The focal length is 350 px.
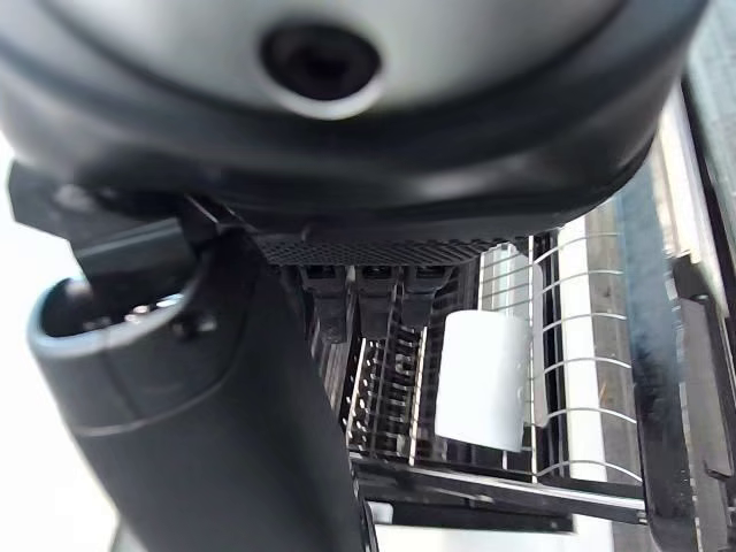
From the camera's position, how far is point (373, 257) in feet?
0.312

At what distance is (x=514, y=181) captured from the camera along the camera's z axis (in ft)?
0.187

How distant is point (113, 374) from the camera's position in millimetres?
46

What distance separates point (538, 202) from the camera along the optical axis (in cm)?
6.1

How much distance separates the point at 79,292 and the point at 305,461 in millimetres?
47

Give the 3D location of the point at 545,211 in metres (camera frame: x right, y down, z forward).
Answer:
(0.032, -0.014, 0.062)

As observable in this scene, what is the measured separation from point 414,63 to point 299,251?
5.1cm

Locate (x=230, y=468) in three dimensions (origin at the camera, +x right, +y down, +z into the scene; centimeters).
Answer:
(-2.1, 2.8, 5.5)

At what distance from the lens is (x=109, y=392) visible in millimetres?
47

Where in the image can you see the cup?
[485,381]

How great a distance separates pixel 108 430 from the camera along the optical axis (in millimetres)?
49

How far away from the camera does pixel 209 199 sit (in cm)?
5.5

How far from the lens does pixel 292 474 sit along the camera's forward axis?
2.48 inches

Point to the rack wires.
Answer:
(575,381)

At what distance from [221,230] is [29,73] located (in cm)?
2.8

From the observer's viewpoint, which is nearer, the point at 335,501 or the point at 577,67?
the point at 577,67

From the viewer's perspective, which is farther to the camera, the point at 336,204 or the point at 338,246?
the point at 338,246

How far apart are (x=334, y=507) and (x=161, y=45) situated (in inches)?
3.21
